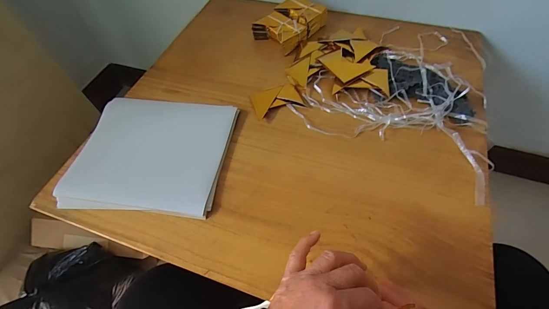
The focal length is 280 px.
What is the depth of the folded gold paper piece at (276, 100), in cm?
54.6
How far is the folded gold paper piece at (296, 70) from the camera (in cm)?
57.3
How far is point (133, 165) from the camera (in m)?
0.480
